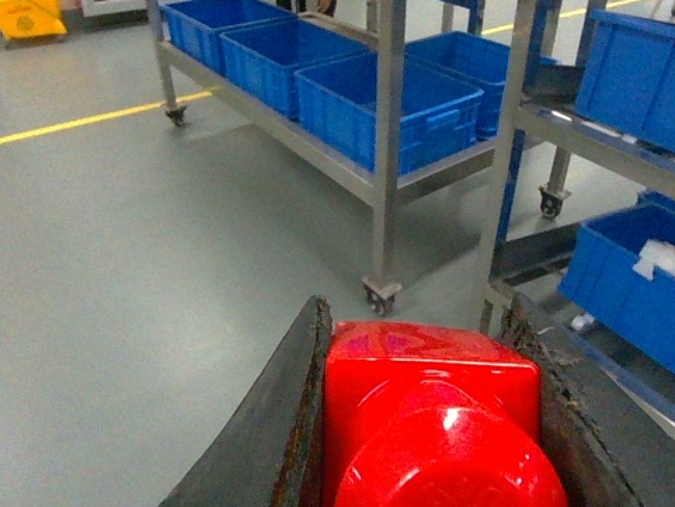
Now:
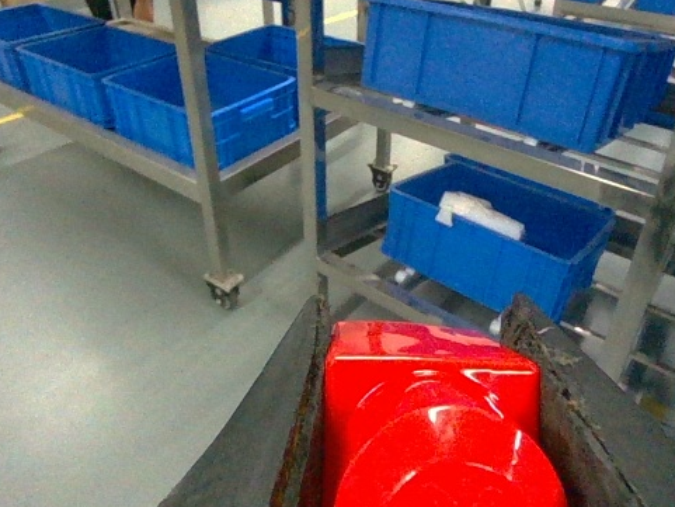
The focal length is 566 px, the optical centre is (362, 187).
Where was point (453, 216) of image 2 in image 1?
[656, 270]
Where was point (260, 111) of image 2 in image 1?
[445, 122]
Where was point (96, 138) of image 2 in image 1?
[276, 125]
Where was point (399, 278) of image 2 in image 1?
[576, 325]
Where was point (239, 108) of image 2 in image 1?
[426, 116]
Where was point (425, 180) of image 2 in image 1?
[617, 220]
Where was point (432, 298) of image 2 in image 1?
[609, 351]
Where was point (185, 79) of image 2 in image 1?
[382, 83]
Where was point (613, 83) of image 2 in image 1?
out of view
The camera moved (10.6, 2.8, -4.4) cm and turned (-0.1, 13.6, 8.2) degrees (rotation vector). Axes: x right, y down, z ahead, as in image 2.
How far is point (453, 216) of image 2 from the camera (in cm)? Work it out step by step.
Match in image 1: (656, 270)
Lens distortion: small
Without the rotation = (656, 270) rotated by (0.1, -13.6, -8.2) degrees = (510, 232)
Shift in x = 510 - 453 = 57 px
Pixels from centre = 510 - 362 = 148 px
Depth = (focal length × move right - pixels from centre × move ahead) / shift = (566 × 10.6 - 148 × (-4.4)) / 57 = (5999.6 - (-651.2)) / 57 = 6650.8 / 57 = 116.7 cm
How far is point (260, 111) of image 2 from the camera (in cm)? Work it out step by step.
Match in image 1: (445, 122)
Lens distortion: small
Without the rotation = (445, 122) rotated by (0.1, -13.6, -8.2) degrees = (300, 120)
Shift in x = 300 - 260 = 40 px
Pixels from centre = 300 - 362 = -62 px
Depth = (focal length × move right - pixels from centre × move ahead) / shift = (566 × 10.6 - (-62) × (-4.4)) / 40 = (5999.6 - 272.8) / 40 = 5726.8 / 40 = 143.2 cm
